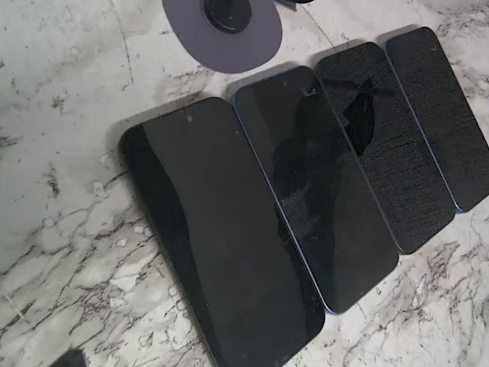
The camera is separated from the black phone at (368, 102) by 31.8 cm.
A ruler laid along the black phone at (368, 102) would read about 14.5 cm.
